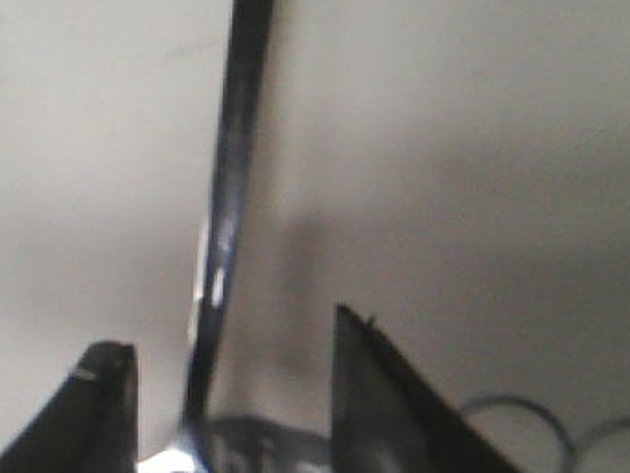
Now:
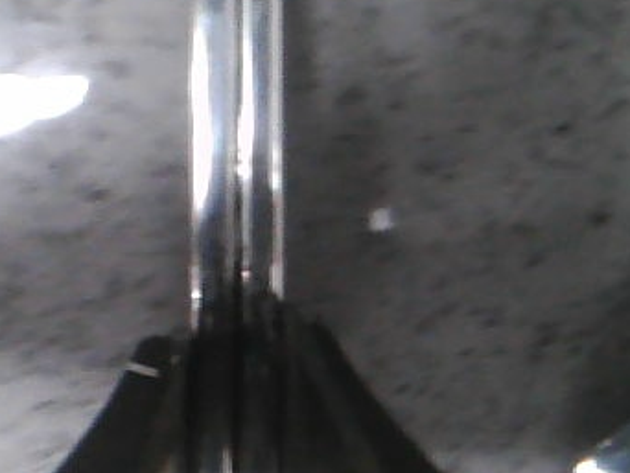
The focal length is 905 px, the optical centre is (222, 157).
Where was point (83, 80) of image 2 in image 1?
out of view
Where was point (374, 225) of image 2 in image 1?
out of view
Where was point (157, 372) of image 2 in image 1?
on the gripper
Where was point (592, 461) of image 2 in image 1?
out of view
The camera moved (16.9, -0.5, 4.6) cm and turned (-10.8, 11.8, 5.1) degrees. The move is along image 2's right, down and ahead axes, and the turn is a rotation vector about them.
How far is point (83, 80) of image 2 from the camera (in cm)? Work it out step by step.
Match in image 1: out of view, so can't triangulate
Depth: about 11.9 cm
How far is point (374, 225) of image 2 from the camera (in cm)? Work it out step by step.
Match in image 1: out of view, so can't triangulate
Depth: about 12.6 cm
